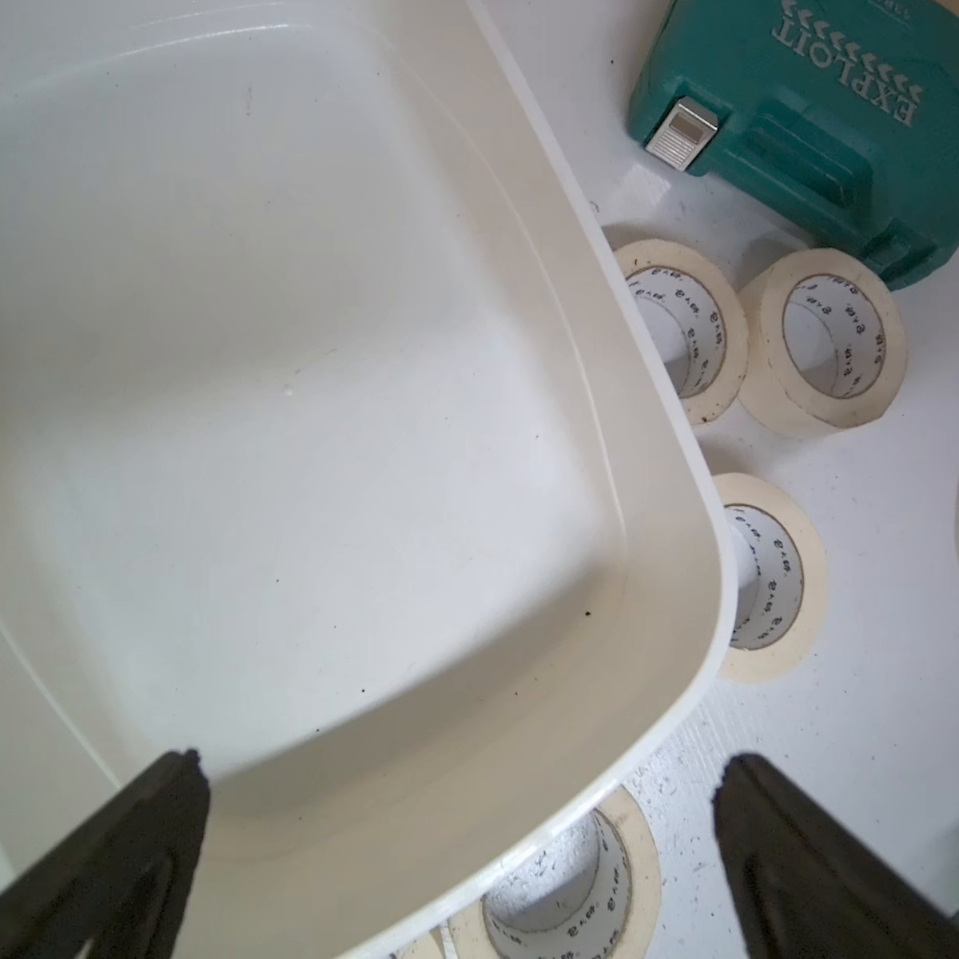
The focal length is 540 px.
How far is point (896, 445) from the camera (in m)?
0.387
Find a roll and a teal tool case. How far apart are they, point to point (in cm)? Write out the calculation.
Roll: at (825, 321), depth ≈ 39.1 cm
Teal tool case: at (830, 101), depth ≈ 35.3 cm
Gap across the image ≈ 12.8 cm
Depth gap = 39.1 - 35.3 = 3.8 cm
Total distance = sqrt(gap across the image^2 + depth gap^2) = sqrt(12.8^2 + 3.8^2) = 13.4 cm
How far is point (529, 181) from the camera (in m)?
0.286
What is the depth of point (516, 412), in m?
0.334
